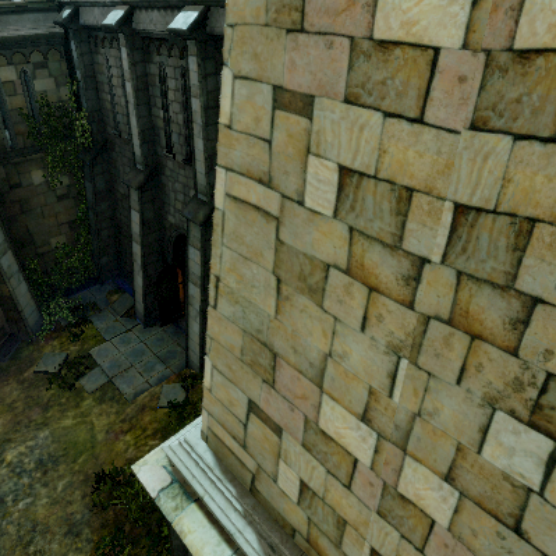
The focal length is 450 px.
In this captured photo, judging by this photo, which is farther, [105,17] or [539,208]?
[105,17]

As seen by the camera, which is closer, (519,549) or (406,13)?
(406,13)

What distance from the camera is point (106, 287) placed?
17.4m

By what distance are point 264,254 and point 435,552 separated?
232 centimetres

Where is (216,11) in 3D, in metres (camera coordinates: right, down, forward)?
(-1.27, -5.53, 8.53)

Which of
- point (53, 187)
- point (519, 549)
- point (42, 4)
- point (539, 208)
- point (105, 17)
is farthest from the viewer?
point (53, 187)

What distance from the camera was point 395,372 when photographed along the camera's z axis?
3.06 meters

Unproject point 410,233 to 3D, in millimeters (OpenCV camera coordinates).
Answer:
(740, -268, 2604)

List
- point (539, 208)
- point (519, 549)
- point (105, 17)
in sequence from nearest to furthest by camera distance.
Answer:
point (539, 208) < point (519, 549) < point (105, 17)

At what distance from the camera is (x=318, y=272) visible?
3224 millimetres

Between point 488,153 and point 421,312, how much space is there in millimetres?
997

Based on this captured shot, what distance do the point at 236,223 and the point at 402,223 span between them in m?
1.52

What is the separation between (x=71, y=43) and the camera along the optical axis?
13.1 m

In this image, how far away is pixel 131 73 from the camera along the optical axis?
37.0ft

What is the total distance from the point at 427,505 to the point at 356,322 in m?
1.27

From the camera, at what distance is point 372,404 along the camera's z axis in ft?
10.9

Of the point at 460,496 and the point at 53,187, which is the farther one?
the point at 53,187

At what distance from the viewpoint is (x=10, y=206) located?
47.2 feet

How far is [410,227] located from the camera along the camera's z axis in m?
2.59

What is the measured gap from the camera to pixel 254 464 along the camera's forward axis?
15.8ft

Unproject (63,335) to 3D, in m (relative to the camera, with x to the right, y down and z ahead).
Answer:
(-7.47, 1.93, 15.21)

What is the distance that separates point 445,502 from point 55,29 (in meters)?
15.8

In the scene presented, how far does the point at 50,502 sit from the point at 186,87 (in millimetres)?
10484
